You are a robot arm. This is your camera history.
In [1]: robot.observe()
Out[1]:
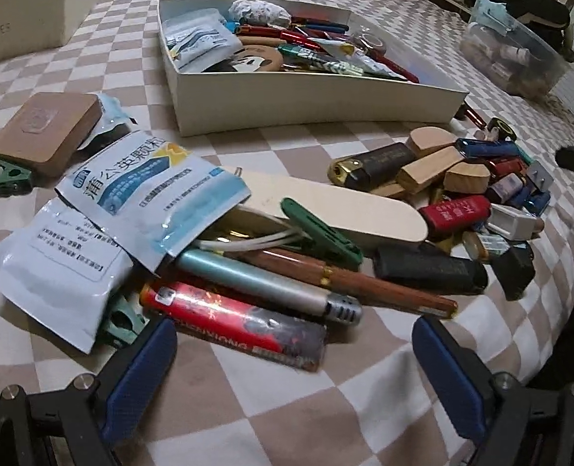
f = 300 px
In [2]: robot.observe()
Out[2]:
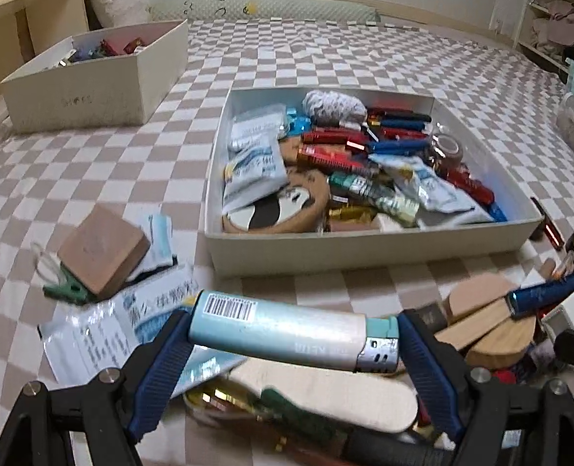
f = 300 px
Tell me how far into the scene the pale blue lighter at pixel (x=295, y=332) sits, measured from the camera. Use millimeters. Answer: approximately 102 mm
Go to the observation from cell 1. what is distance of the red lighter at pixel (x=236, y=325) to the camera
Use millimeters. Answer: approximately 111 mm
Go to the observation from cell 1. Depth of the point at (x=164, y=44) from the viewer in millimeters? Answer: approximately 184 mm
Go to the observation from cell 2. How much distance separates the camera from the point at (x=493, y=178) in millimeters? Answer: approximately 293 mm
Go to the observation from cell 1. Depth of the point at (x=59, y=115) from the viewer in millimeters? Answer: approximately 143 mm
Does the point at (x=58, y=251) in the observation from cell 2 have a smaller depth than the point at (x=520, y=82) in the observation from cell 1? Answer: yes
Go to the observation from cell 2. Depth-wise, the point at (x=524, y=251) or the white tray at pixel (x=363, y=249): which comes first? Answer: the white tray at pixel (x=363, y=249)
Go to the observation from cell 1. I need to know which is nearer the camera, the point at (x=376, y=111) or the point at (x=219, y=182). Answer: the point at (x=219, y=182)
